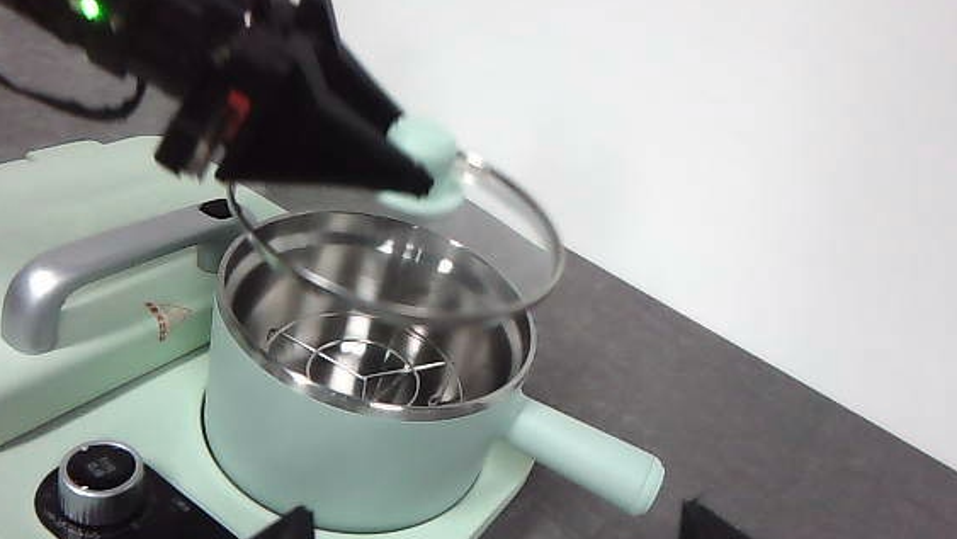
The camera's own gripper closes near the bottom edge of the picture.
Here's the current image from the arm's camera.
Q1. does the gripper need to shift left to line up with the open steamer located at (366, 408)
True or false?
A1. True

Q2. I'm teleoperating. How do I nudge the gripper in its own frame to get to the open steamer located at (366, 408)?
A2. Left 0.055 m, down 0.067 m, forward 0.183 m

